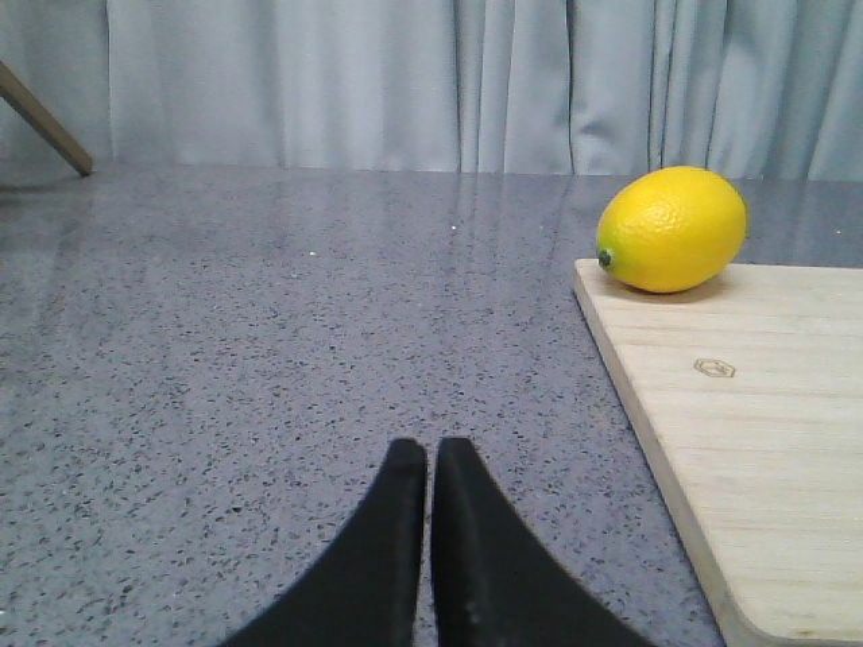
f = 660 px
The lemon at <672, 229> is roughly 7.7 centimeters across.
